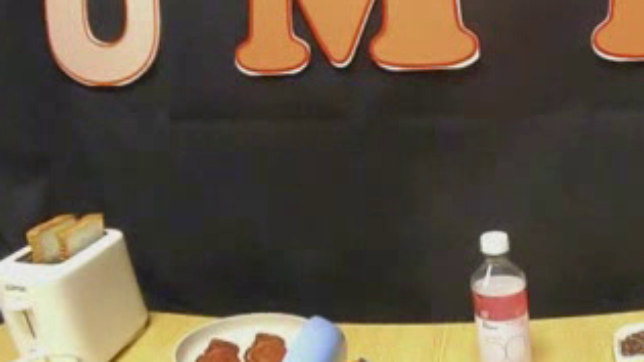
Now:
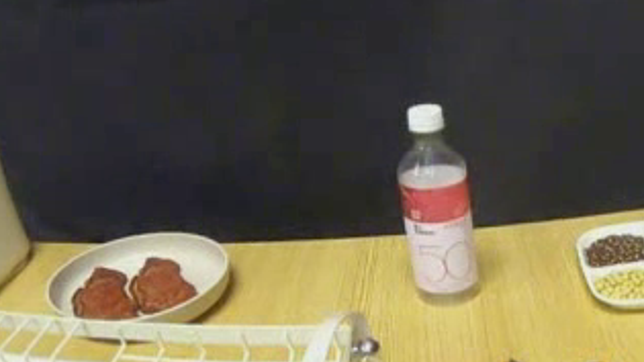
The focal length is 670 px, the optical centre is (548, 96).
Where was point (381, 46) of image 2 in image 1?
[454, 169]
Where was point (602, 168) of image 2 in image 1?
[638, 272]
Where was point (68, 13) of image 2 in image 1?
[184, 125]
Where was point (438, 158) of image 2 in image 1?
[503, 271]
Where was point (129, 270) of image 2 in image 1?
[242, 343]
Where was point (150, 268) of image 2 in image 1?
[260, 342]
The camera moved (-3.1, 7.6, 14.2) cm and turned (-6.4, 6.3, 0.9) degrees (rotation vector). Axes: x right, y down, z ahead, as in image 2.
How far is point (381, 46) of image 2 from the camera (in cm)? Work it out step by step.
Match in image 1: (454, 169)
Lens distortion: too large to triangulate
Estimated depth ~ 71.5 cm
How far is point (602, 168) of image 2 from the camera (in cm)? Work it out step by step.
Match in image 1: (638, 272)
Lens distortion: too large to triangulate
Estimated depth ~ 77.5 cm
